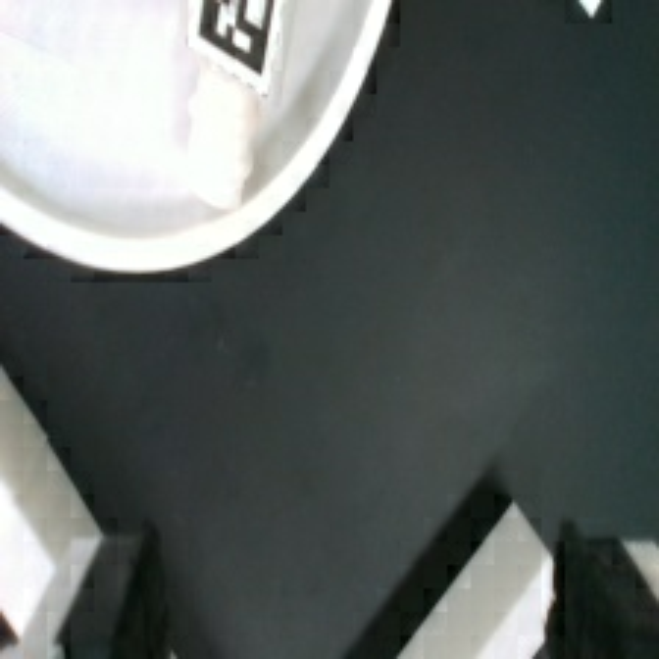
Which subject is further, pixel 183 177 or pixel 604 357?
pixel 604 357

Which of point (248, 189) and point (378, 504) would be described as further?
point (378, 504)

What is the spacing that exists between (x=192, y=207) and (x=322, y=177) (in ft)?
0.169

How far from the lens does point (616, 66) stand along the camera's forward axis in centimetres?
20.9

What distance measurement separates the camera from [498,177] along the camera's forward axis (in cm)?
20.6

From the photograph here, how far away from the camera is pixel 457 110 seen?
198mm

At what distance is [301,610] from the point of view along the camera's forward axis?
0.716 feet

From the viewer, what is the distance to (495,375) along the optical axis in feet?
0.722

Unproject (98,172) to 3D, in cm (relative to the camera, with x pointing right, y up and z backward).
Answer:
(-8.7, 3.1, -17.1)

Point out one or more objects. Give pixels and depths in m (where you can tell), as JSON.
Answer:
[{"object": "disc", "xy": [119, 148], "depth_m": 0.172}, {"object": "leg", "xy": [242, 25]}]

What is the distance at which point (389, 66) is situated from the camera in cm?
19.0

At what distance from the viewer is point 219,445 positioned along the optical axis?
0.199 meters

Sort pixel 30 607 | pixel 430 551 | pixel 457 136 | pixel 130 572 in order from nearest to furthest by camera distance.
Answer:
pixel 130 572 < pixel 30 607 < pixel 457 136 < pixel 430 551

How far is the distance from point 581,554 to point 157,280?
15.7 cm

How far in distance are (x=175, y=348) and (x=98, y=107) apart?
58mm

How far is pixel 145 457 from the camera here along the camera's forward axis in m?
0.194

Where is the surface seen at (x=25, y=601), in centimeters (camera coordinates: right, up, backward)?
(-11.2, -5.7, -16.9)

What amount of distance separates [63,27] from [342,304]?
0.118m
